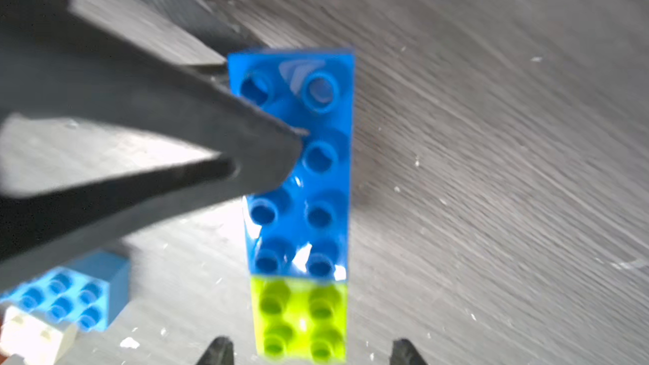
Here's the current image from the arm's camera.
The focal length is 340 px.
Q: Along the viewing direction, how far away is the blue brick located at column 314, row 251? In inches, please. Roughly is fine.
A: I'd say 4 in.
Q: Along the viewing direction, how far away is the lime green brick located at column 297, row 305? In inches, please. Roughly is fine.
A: I'd say 4 in.
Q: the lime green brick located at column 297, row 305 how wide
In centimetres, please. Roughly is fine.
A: 3 cm or so.
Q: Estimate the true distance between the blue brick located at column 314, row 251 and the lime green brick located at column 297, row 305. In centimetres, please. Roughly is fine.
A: I get 2 cm.
